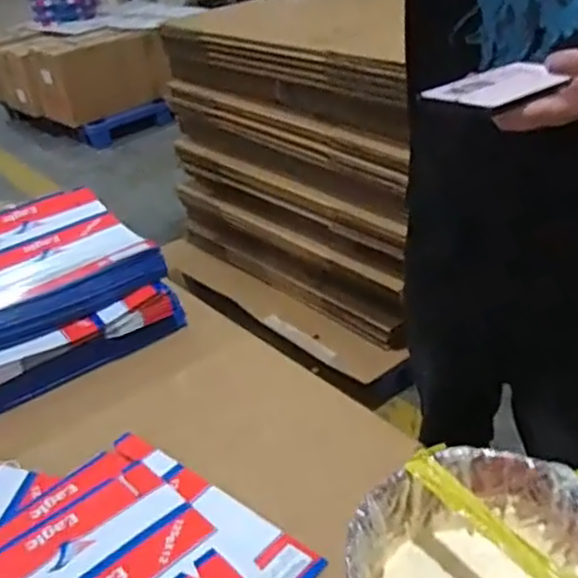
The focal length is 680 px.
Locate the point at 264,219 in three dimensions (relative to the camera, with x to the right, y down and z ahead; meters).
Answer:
(-0.077, -0.220, 2.184)

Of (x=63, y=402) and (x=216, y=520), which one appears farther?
(x=63, y=402)

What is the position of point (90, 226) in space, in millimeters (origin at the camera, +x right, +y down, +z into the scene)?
(-312, -98, 1068)

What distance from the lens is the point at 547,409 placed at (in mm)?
936

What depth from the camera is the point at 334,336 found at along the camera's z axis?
2033 mm

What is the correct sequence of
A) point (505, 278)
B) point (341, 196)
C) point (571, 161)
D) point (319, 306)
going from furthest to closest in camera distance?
1. point (319, 306)
2. point (341, 196)
3. point (505, 278)
4. point (571, 161)

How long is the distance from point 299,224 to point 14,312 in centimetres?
125.5

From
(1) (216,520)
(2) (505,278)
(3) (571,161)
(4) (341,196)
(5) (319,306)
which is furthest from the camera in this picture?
(5) (319,306)

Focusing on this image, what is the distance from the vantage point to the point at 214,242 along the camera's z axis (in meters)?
2.462

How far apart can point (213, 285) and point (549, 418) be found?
65.00 inches

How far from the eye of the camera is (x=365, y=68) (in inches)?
63.25

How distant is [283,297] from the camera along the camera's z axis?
2179mm

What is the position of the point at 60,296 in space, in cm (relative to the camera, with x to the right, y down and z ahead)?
(-30.2, 1.0, 89.3)

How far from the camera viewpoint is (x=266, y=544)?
0.642 metres

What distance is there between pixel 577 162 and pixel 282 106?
126.2 cm

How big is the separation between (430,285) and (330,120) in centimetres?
99.5

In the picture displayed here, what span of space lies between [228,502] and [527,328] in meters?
0.472

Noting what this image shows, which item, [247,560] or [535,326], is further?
[535,326]

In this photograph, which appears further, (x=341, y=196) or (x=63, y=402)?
(x=341, y=196)

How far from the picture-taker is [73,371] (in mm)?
876

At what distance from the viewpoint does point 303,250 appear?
2.102m

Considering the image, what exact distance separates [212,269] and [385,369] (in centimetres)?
85.1

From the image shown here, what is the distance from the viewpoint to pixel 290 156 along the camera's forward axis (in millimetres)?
1889
